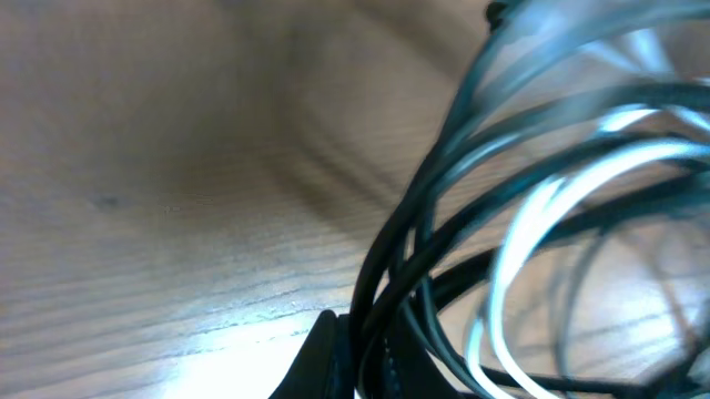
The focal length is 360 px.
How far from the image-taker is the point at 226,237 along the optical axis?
0.18m

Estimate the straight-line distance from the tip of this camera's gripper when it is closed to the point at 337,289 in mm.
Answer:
103

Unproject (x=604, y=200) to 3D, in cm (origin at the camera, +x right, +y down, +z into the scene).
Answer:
(16.8, 0.0, 24.4)

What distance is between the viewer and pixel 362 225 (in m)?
0.20

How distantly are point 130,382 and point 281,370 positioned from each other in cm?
7.0

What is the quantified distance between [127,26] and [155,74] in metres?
0.03

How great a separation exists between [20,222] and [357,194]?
157 mm

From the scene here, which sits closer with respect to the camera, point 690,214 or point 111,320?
point 111,320

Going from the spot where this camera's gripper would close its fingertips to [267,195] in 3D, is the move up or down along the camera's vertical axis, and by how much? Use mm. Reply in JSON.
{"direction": "up", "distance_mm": 36}

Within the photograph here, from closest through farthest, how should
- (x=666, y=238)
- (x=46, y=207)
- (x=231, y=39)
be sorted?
(x=46, y=207) → (x=231, y=39) → (x=666, y=238)

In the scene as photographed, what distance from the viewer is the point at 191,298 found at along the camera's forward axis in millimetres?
176

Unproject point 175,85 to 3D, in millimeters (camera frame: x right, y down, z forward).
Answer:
(-92, -57, 179)

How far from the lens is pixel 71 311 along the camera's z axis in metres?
0.16

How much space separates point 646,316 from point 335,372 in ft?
0.95

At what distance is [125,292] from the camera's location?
16.8 centimetres

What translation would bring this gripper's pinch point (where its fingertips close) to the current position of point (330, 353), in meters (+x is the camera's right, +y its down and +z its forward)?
(-0.004, -0.005, -0.027)

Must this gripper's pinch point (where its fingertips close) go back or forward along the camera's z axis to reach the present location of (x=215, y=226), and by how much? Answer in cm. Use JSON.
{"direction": "forward", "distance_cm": 8.6}

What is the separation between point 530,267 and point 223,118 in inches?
8.15

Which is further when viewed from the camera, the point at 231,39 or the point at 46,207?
the point at 231,39

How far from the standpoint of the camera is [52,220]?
0.16m

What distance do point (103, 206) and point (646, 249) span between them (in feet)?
1.14

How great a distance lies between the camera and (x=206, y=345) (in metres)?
0.18

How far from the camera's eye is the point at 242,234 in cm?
18.4

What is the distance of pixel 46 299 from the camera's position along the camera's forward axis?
15.9 cm

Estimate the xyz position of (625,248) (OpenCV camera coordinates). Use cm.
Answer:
(19.3, 3.5, 25.8)

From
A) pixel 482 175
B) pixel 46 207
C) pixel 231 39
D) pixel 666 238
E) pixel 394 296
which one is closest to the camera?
pixel 394 296

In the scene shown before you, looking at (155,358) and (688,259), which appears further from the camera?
(688,259)
